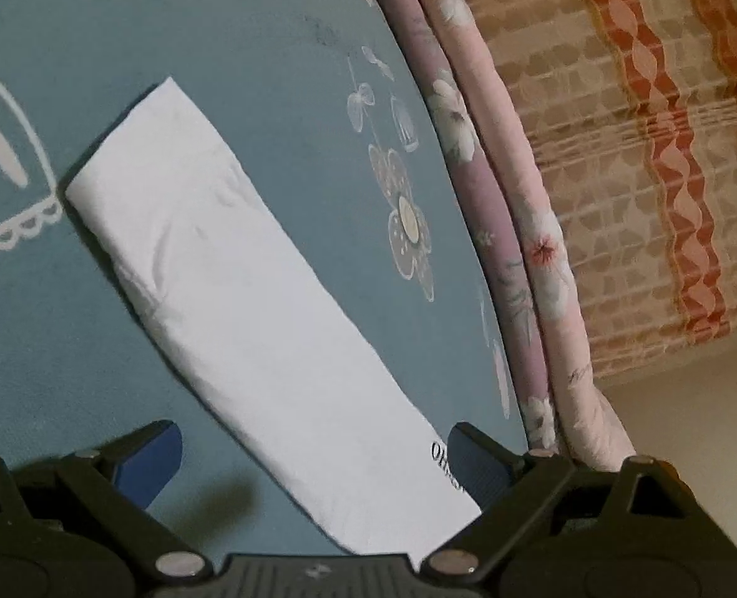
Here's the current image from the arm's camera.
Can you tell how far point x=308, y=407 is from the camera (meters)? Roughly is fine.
About 0.21m from the camera.
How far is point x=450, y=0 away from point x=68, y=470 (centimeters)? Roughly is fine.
Looks like 111cm.
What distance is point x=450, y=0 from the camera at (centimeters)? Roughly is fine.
That's 89cm.
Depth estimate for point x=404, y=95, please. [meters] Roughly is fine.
Approximately 0.70m.
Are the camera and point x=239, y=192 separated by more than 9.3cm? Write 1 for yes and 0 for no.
1
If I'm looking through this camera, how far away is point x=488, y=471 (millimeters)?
It's roughly 115mm from the lens.
